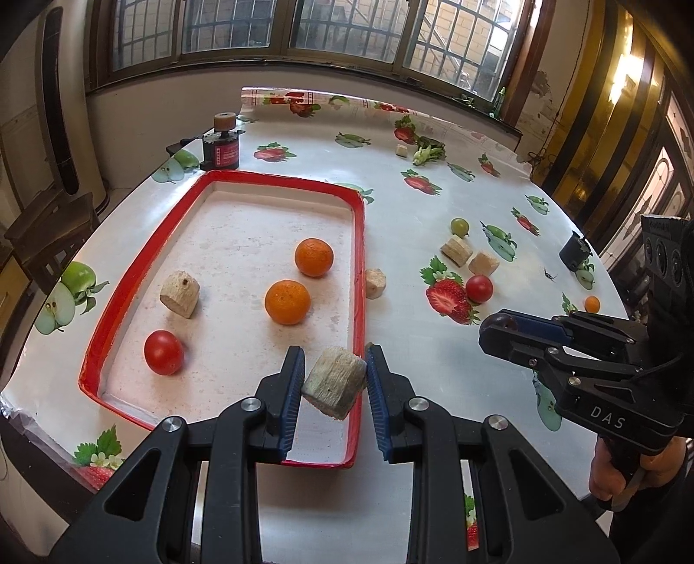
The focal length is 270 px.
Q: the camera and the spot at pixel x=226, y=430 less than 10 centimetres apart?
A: yes
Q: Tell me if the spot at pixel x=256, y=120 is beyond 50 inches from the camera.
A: no
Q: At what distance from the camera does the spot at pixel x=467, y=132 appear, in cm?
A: 58.3 centimetres
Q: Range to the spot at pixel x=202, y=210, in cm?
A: 29.4 centimetres
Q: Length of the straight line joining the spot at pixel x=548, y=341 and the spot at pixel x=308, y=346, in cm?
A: 17.3 centimetres
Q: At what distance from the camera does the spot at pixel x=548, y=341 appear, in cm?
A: 11.4 centimetres
